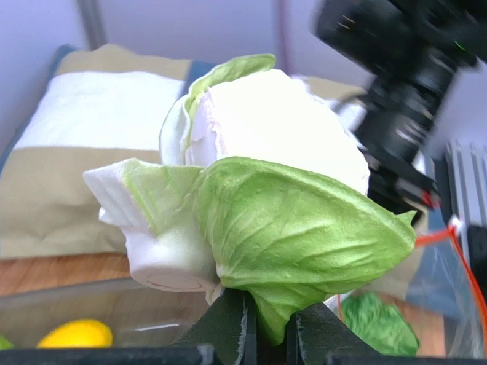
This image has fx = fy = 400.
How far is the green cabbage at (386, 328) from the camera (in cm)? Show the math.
Physical size: about 9.4 cm
Endpoints: (346, 298), (416, 351)
Apparent size = sqrt((416 - 346)^2 + (351 - 298)^2) = 88 px
Depth = focal length * physical size / apparent size = 400 * 9.4 / 88 = 42.7 cm
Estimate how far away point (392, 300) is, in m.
0.580
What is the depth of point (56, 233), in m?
0.497
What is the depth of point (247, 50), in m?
0.748
